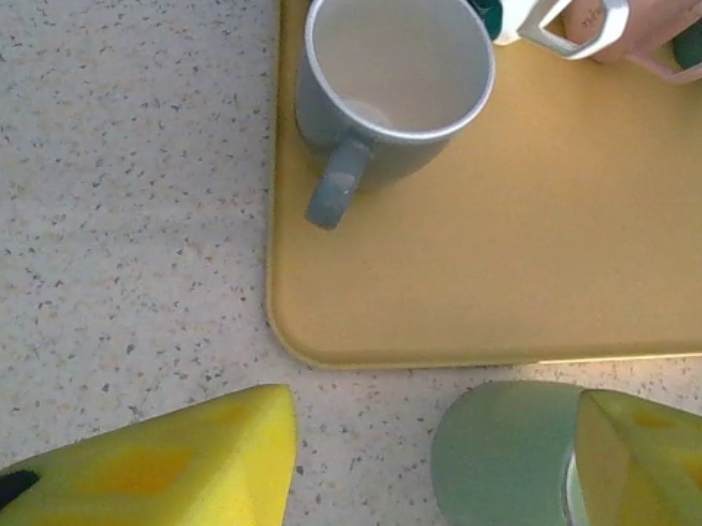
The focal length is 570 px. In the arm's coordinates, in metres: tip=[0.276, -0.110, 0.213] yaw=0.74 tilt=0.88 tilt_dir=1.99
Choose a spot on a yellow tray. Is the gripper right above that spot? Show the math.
Yellow tray: at (573, 254)
Going straight down, the gripper lands at: (290, 415)
Offset right in the image ≈ 0.161 m
Offset up in the image ≈ 0.094 m
Image right, in the arm's axes = (cos(yaw), sin(yaw)) = (cos(0.74), sin(0.74)) = (0.738, 0.674)
Image up, in the arm's axes = (-sin(yaw), cos(yaw)) = (-0.674, 0.738)
Move = offset right * image right + offset up * image up = 0.161 * (0.738, 0.674) + 0.094 * (-0.674, 0.738) = (0.055, 0.178) m
New position = tip + move = (0.276, -0.110) + (0.055, 0.178) = (0.331, 0.068) m
Distance to move = sqrt(0.055^2 + 0.178^2) = 0.186 m
Lined up (within 0.02 m)? 0.186 >= 0.02, so no
